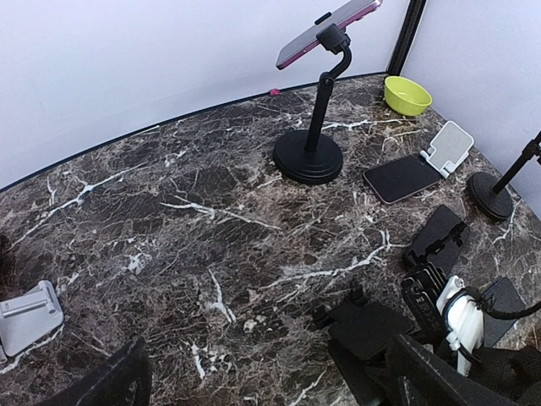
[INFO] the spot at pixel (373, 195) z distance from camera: 42.5 centimeters.
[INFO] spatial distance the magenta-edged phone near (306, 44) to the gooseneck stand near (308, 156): 18.5 centimeters.
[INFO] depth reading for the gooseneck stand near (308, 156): 43.8 centimeters.
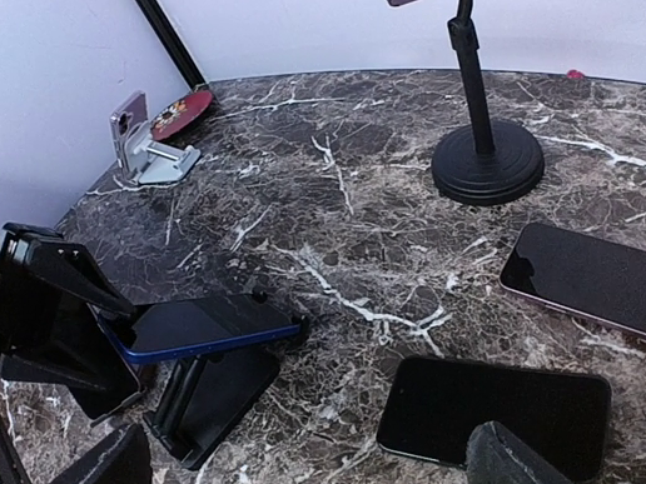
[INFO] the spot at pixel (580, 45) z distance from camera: 42.5 centimeters.
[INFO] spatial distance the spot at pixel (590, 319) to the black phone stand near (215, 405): 29.0 centimeters.
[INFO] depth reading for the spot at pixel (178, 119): 76.9 centimeters.
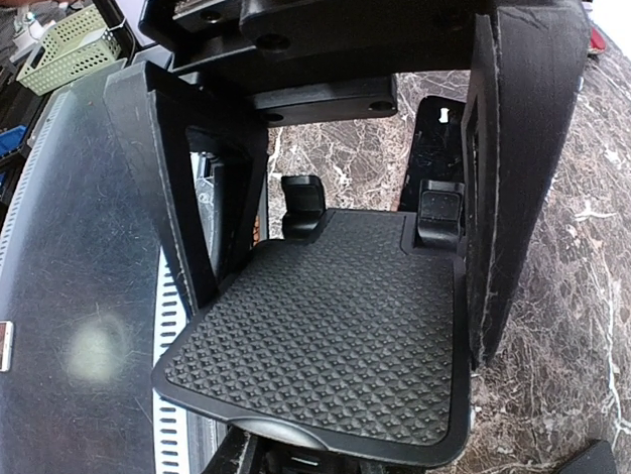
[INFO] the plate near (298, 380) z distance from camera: 6.5 centimeters.
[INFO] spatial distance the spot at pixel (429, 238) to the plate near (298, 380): 6.9 centimeters.
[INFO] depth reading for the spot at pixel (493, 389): 25.8 centimeters.
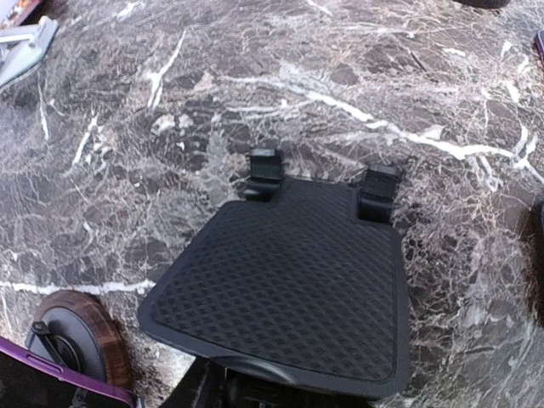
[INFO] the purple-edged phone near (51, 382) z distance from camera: 8.9 centimeters.
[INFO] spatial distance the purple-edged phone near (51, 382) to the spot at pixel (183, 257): 9.4 centimeters.
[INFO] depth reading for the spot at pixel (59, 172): 18.1 centimeters.
